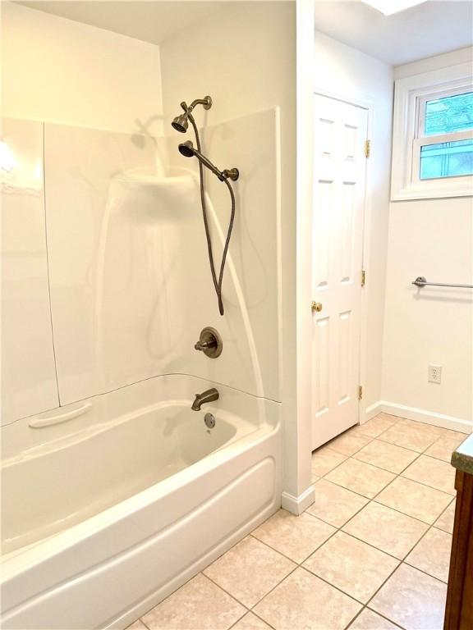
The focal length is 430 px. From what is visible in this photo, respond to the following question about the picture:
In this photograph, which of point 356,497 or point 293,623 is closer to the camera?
point 293,623

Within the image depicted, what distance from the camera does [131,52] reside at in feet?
6.93

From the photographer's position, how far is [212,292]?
7.20ft

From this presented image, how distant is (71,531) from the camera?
1.38 m

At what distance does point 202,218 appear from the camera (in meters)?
2.16

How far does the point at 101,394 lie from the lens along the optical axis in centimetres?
215

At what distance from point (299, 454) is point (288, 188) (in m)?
1.22

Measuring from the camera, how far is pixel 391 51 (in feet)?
8.18

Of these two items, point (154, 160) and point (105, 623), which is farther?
point (154, 160)

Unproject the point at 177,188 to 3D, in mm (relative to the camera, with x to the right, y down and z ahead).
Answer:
(-295, -638, 2166)

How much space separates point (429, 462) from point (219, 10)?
258 centimetres

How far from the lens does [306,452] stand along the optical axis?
209cm

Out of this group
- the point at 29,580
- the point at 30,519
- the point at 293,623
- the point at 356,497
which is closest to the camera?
the point at 29,580

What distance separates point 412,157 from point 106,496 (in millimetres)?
2716

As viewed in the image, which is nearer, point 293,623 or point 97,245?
point 293,623

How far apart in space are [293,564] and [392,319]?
71.3 inches

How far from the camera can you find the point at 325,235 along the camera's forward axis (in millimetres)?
2455

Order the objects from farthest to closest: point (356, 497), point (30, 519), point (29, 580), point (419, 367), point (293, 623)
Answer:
point (419, 367) > point (356, 497) > point (30, 519) > point (293, 623) > point (29, 580)

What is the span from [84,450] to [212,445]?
62cm

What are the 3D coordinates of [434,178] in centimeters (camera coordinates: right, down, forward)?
(127, -87, 275)

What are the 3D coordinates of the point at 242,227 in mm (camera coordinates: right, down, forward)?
(28, -402, 1979)

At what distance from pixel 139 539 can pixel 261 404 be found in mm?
810

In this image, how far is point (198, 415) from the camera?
229 centimetres
